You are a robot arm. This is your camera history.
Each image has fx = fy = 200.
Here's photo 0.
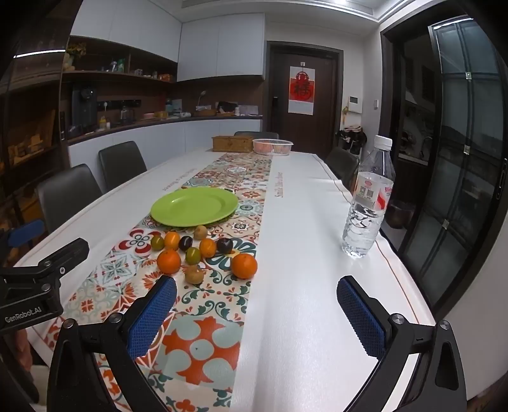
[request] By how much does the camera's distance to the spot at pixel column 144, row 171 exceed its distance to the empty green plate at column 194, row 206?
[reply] Around 29.5 inches.
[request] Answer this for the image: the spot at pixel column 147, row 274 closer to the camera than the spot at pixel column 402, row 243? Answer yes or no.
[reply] Yes.
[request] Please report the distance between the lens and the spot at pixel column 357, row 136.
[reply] Around 74.1 inches.
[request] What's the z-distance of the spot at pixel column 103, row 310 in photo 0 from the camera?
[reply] Around 7.6 inches.
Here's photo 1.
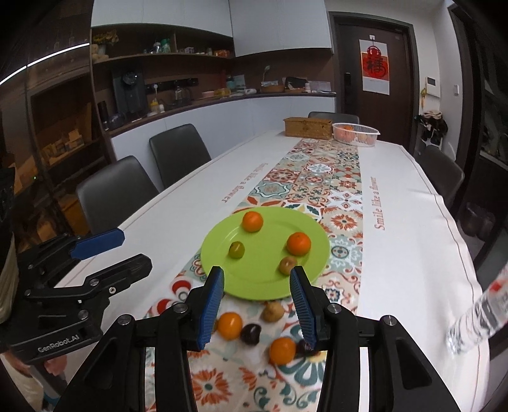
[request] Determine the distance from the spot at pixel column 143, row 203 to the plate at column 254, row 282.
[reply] Around 30.6 inches.
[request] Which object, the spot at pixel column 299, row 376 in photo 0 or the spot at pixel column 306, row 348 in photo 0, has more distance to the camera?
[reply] The spot at pixel column 306, row 348 in photo 0.
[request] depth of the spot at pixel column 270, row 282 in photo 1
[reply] Around 10.9 inches.
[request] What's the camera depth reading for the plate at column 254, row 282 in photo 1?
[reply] Around 11.0 inches.
